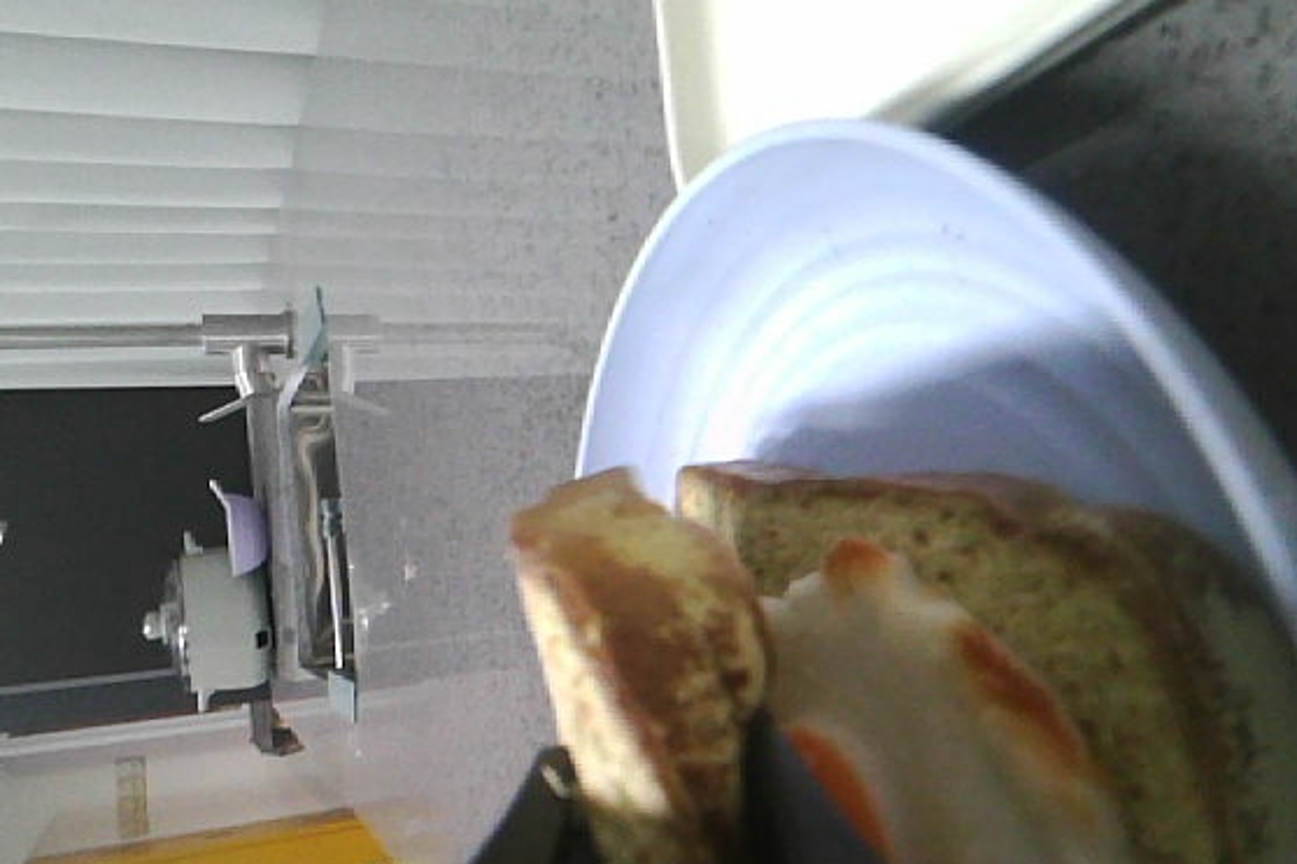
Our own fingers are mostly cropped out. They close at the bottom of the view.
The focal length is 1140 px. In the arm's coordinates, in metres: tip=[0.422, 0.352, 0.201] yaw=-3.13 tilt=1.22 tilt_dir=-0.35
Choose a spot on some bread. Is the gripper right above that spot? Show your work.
Bread: pixel (1083, 588)
Going straight down, the gripper lands at: (1018, 783)
Offset right in the picture ≈ 0.003 m
Offset up in the picture ≈ 0.022 m
Picture right, in the arm's axes = (cos(yaw), sin(yaw)) = (cos(-3.13), sin(-3.13)) = (-1.000, -0.012)
Picture up, in the arm's axes = (-sin(yaw), cos(yaw)) = (0.012, -1.000)
Move = offset right * picture right + offset up * picture up = 0.003 * (-1.000, -0.012) + 0.022 * (0.012, -1.000) = (-0.003, -0.022) m
New position = tip + move = (0.422, 0.352) + (-0.003, -0.022) = (0.419, 0.330) m
Length of the move = sqrt((-0.003)^2 + (-0.022)^2) = 0.022 m
Lined up (within 0.02 m)? 0.022 >= 0.02, so no
